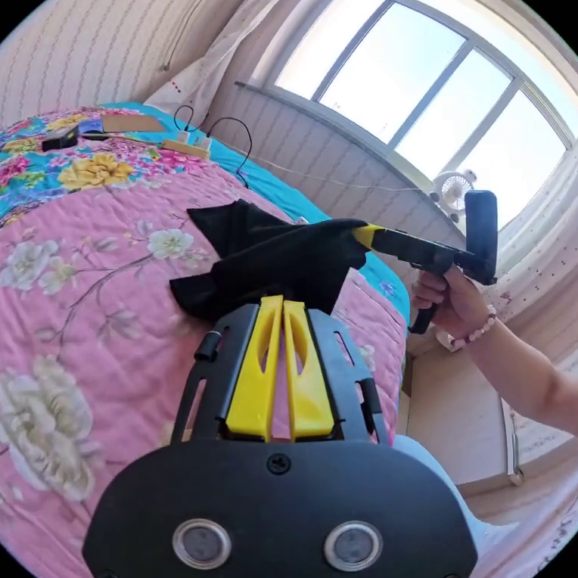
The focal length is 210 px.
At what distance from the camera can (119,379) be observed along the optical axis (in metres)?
0.179

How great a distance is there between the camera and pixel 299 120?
1013mm

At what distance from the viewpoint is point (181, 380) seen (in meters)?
0.214

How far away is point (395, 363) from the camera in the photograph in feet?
1.382

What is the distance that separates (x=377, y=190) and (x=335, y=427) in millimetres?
1222

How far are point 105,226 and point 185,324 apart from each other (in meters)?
0.238

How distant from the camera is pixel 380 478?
3.8 cm

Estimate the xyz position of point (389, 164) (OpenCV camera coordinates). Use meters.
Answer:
(0.533, -0.661, 0.945)

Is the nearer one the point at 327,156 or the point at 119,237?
the point at 119,237

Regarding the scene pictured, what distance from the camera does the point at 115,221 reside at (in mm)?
294

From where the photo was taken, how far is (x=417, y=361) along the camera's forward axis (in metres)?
1.333

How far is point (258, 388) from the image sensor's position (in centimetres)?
7.0

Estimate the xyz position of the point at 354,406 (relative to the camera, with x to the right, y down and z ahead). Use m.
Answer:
(0.023, 0.040, 0.064)

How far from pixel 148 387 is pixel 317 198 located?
1.220m

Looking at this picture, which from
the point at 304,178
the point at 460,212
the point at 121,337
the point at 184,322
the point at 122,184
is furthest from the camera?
the point at 304,178

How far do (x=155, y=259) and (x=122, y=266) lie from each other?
55 millimetres

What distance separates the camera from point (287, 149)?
1.118 m

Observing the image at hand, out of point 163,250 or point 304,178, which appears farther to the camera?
point 304,178

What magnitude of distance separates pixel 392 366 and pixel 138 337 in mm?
465

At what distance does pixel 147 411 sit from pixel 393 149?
4.705 ft

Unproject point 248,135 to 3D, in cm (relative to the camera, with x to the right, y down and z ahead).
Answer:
(-25.4, -98.1, 114.1)

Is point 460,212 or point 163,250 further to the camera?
point 460,212

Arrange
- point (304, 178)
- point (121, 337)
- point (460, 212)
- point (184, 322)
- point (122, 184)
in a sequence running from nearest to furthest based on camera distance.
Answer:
point (121, 337) → point (184, 322) → point (122, 184) → point (460, 212) → point (304, 178)
